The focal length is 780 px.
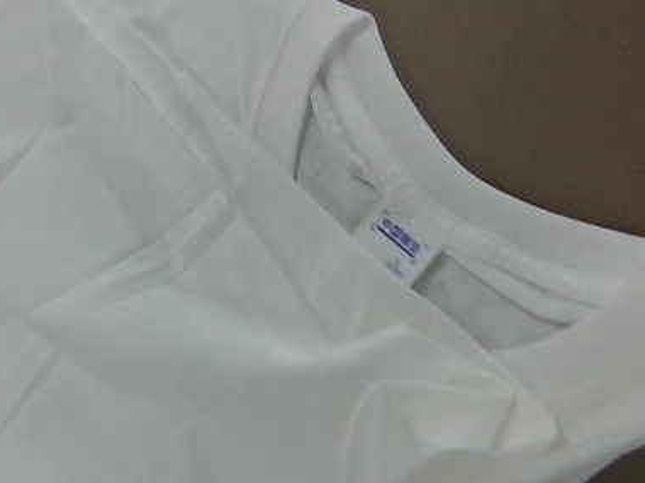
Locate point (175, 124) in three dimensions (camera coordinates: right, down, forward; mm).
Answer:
(-64, -51, 340)

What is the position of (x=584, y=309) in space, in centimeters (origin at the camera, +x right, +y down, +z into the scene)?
(9.5, 2.4, 28.7)

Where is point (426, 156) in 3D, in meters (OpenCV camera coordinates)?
(0.041, -0.033, 0.306)

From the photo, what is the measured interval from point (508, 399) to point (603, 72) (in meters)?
0.12

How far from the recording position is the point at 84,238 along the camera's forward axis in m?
0.36

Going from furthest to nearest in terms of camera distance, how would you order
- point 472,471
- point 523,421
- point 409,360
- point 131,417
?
point 131,417
point 409,360
point 523,421
point 472,471

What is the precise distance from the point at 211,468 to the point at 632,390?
0.17m

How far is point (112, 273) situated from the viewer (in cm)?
35.1

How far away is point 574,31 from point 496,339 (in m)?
0.12

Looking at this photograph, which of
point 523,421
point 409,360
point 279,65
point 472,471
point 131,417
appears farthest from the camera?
point 131,417

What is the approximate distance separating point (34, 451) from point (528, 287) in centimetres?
23.6

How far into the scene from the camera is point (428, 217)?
1.005 feet

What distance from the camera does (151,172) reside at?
344 millimetres

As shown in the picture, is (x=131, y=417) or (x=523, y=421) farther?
(x=131, y=417)

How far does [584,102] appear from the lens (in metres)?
0.29

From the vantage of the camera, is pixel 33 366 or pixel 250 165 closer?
pixel 250 165

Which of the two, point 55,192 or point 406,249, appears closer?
point 406,249

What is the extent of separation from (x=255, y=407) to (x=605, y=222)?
154 millimetres

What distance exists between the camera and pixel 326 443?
0.31m

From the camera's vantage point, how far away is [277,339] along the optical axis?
1.058 ft

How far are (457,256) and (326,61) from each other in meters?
0.10

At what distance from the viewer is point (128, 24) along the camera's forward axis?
34.7cm

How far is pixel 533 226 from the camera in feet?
0.96
